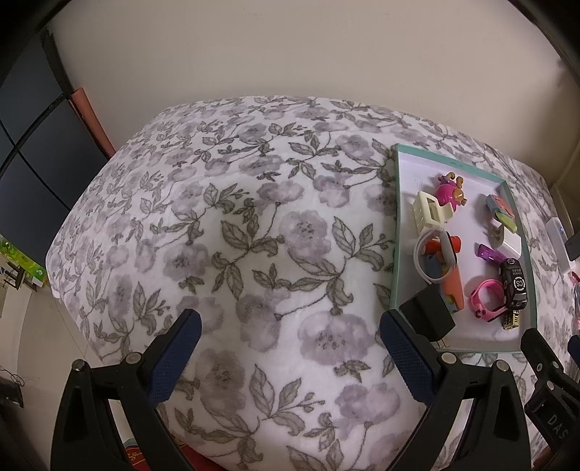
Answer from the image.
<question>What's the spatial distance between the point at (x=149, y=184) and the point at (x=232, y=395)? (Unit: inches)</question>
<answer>16.1</answer>
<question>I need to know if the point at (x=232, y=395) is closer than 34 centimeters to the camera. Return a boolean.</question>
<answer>True</answer>
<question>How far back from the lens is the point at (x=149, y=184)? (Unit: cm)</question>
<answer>37.7</answer>
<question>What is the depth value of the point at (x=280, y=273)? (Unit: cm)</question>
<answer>25.1</answer>
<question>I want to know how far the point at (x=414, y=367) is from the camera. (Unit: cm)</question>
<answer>7.0</answer>
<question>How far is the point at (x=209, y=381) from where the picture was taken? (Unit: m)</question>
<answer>0.198</answer>
